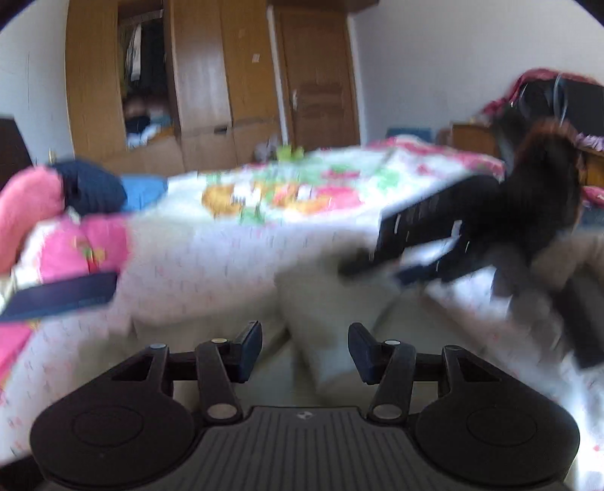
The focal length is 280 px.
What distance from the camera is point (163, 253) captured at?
40.3 cm

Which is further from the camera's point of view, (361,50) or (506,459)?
(361,50)

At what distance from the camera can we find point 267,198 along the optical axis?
619 mm

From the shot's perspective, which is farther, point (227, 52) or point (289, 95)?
point (289, 95)

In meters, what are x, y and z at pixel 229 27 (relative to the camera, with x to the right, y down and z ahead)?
(-0.570, -1.800, 1.539)

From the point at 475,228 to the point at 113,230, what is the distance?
0.60m

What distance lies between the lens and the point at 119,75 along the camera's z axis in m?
1.38

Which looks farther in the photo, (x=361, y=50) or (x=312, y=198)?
(x=361, y=50)

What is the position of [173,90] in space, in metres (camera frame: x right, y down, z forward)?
(-0.882, -1.164, 1.495)

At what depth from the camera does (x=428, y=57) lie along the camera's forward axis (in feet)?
5.96

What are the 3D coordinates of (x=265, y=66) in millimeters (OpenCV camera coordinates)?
(-309, -1556, 1834)

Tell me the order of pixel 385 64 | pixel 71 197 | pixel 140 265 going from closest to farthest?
pixel 140 265
pixel 71 197
pixel 385 64

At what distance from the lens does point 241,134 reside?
198.8cm

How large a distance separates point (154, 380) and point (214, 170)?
7.137 ft

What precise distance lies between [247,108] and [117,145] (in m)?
1.05

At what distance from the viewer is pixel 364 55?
2.48 metres

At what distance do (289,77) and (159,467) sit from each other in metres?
3.05

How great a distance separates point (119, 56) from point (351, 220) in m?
2.21

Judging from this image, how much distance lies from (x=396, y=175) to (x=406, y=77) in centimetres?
225.4

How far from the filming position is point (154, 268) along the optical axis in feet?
1.21

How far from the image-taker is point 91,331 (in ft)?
0.83

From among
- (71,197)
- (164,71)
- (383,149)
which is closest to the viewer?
(71,197)

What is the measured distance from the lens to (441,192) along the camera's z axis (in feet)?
0.49
